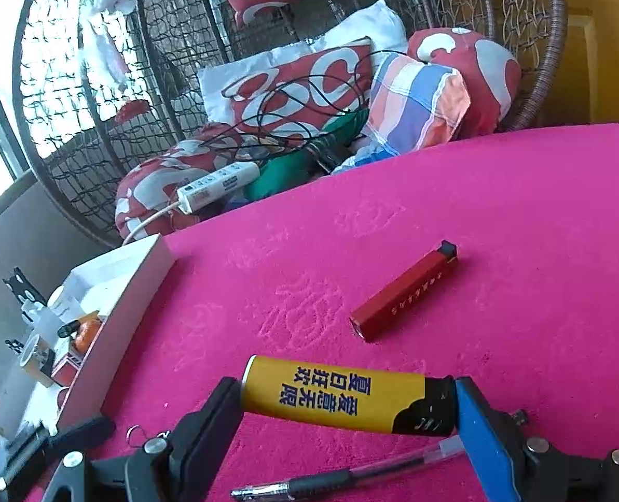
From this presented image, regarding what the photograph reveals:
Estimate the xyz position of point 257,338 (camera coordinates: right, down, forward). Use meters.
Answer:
(-0.037, 0.060, 0.215)

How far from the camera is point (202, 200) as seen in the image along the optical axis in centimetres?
45.0

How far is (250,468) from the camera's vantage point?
14.0 cm

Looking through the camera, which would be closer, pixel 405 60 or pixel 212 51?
pixel 405 60

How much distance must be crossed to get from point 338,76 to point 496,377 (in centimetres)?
72.6

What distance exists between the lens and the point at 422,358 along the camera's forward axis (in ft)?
0.504

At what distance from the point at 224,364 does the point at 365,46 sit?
0.755 metres

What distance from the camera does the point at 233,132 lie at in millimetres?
720

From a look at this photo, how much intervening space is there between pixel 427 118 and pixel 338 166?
0.615ft

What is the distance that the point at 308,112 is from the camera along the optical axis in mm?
694

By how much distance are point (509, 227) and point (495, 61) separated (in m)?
0.238

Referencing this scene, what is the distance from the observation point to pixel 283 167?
0.477m

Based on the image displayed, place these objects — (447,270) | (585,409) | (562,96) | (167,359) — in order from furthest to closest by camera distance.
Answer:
1. (562,96)
2. (167,359)
3. (447,270)
4. (585,409)

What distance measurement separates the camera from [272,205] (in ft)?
1.214

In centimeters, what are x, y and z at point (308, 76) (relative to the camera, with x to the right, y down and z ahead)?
(-1.2, -42.1, 69.0)

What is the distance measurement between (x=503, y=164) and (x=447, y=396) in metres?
0.256

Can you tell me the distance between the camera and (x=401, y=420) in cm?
9.3

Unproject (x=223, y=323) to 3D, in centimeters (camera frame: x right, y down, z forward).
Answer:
(-6.8, 5.5, 24.2)

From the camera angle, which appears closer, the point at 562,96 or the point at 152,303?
the point at 152,303

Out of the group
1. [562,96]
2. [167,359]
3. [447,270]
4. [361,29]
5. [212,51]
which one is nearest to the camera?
[447,270]

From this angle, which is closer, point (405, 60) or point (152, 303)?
point (152, 303)

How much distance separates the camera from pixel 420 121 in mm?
353

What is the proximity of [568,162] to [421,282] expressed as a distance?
0.217 metres
